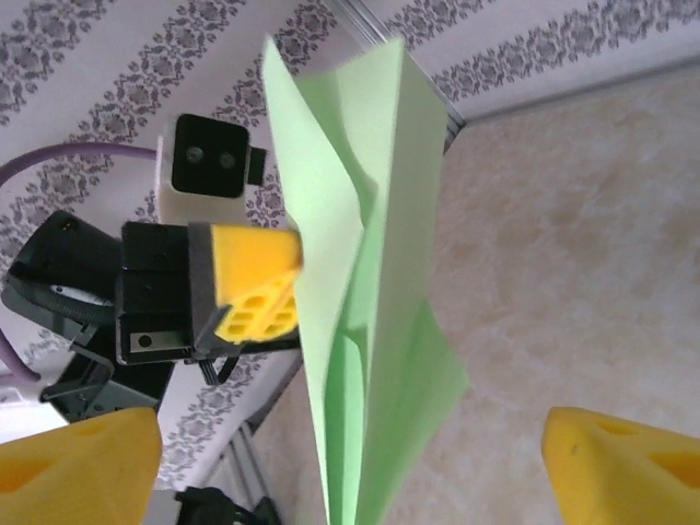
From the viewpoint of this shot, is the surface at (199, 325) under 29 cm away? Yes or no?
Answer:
yes
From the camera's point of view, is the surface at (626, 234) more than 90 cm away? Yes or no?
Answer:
no
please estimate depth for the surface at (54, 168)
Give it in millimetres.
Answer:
641 mm or so.
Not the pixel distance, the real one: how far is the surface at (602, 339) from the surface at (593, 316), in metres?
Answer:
About 0.027 m, straight-line.
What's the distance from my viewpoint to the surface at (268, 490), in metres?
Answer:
I'd estimate 0.627 m.
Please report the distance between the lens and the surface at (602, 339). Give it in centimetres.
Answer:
Looks like 38.2 cm.
